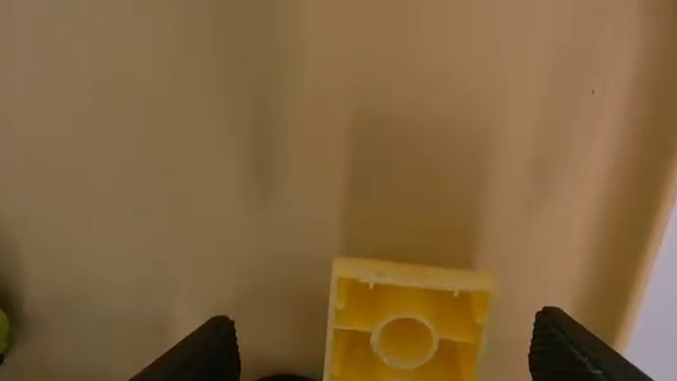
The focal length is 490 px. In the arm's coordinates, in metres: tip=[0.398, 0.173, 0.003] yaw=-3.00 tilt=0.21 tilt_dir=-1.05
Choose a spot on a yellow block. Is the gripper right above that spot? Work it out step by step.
Yellow block: pixel (399, 371)
Spot straight below the gripper: (386, 330)
Gap right in the image: about 0.003 m
Gap up in the image: about -0.010 m
Image right, in the arm's axes = (cos(yaw), sin(yaw)) = (cos(-3.00), sin(-3.00)) = (-0.990, -0.141)
Image up, in the arm's axes = (-sin(yaw), cos(yaw)) = (0.141, -0.990)
Move = gap right * image right + gap up * image up = 0.003 * (-0.990, -0.141) + (-0.010) * (0.141, -0.990) = (-0.004, 0.009) m
New position = tip + move = (0.398, 0.173) + (-0.004, 0.009) = (0.394, 0.182) m
Length of the move = sqrt((-0.004)^2 + 0.009^2) = 0.010 m
Lined up (within 0.02 m)? 0.010 < 0.02, so yes
